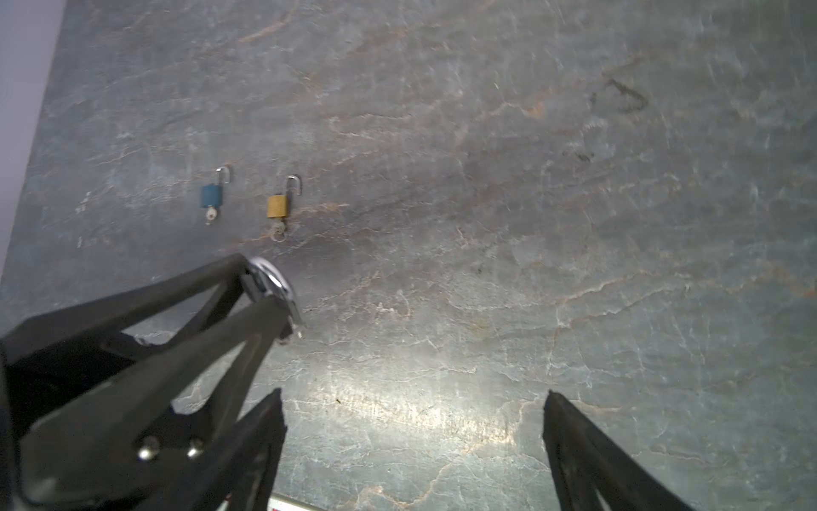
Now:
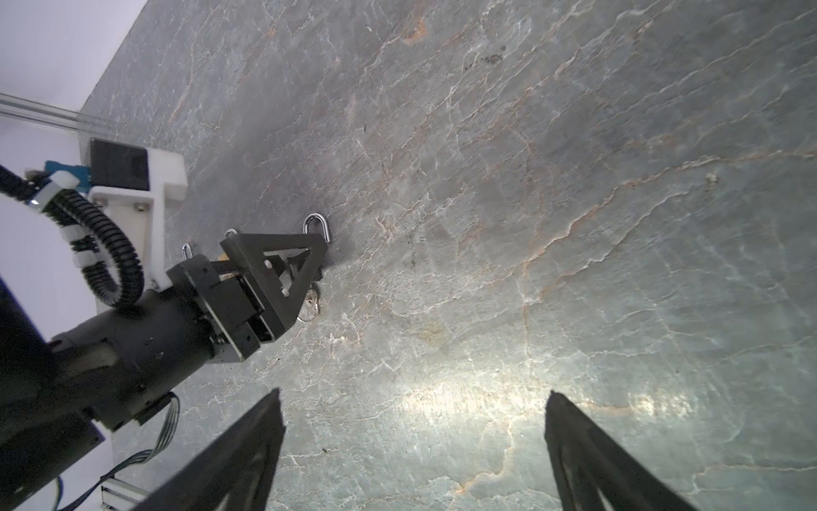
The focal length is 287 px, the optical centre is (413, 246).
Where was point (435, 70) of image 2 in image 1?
[540, 144]
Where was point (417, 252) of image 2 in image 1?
[485, 264]
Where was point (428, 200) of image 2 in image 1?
[506, 230]
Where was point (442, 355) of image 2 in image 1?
[483, 345]
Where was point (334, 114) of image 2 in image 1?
[443, 131]
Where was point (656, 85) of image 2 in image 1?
[673, 223]
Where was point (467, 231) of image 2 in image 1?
[530, 263]
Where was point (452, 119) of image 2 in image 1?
[543, 182]
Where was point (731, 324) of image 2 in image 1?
[675, 370]
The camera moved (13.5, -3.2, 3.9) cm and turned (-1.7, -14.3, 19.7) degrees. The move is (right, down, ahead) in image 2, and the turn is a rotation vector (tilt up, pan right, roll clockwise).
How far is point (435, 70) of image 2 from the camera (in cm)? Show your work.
Same point in image 1: (540, 144)
Lens distortion: small, but non-square pixels can throw off triangulation
Depth ≈ 20.9 cm
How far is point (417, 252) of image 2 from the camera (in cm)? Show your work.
Same point in image 1: (485, 264)
Lens distortion: small
Without the rotation = (485, 264) rotated by (1.7, 14.3, -19.7) degrees = (567, 216)
Disparity in x = 567 - 417 = 150 px
Pixels from centre = 567 - 413 = 154 px
Depth = (focal length × move right - pixels from centre × move ahead) / disparity = (287 × 13.5 - 154 × 3.9) / 150 = (3874.5 - 600.6) / 150 = 3273.9 / 150 = 21.8 cm
